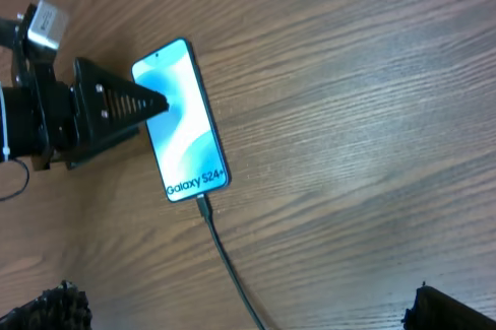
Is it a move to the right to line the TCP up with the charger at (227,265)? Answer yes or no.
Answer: no
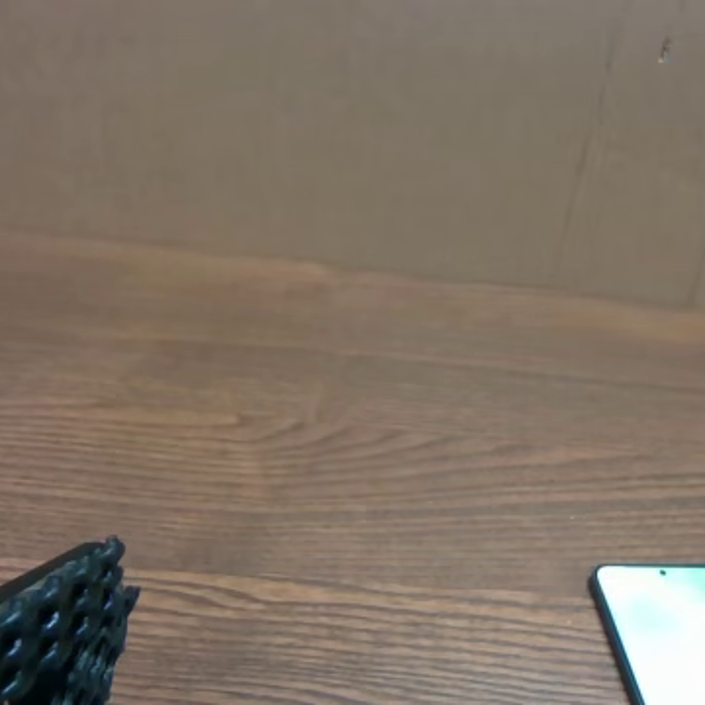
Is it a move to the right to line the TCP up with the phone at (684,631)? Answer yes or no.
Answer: yes
